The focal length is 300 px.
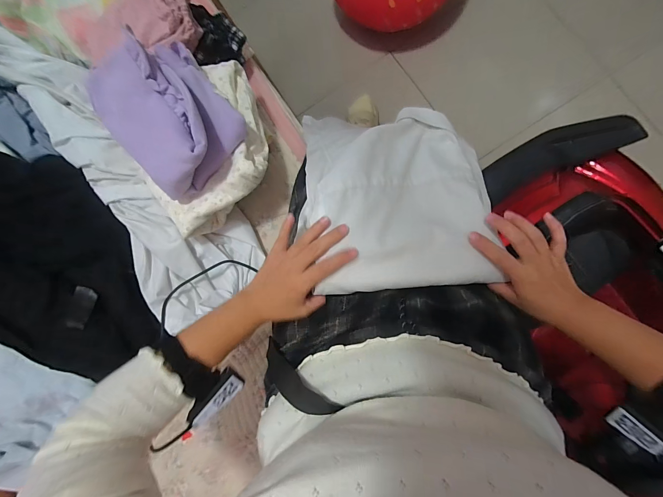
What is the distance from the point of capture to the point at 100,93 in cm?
38.7

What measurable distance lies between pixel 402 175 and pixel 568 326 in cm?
26.9

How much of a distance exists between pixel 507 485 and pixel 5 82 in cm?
83.5

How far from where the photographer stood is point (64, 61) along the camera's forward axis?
0.551 m

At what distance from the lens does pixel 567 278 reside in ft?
1.157

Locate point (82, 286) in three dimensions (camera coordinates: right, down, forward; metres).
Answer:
(-0.406, 0.062, 0.482)

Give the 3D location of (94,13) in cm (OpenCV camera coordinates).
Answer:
(-43.8, -43.6, 54.8)

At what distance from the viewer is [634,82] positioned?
1032mm

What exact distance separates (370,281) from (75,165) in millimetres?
532

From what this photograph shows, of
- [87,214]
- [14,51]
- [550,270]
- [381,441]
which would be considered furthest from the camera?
[14,51]

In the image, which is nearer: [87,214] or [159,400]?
[159,400]

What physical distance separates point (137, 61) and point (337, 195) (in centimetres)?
29.1

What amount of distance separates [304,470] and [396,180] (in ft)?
1.096

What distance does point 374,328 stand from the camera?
1.239ft

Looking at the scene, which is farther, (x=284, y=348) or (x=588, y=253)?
(x=588, y=253)

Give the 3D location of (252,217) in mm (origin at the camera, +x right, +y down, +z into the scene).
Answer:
(-152, -60, 571)

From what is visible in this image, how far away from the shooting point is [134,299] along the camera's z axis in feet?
1.659

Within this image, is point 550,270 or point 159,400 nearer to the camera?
point 159,400

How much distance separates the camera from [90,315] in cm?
48.9

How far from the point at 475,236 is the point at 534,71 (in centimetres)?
131.5

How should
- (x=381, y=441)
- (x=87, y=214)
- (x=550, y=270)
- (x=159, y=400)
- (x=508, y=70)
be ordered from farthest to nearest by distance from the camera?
(x=508, y=70) > (x=87, y=214) > (x=550, y=270) > (x=159, y=400) > (x=381, y=441)

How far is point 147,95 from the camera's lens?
37.6 cm

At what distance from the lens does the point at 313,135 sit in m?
0.552
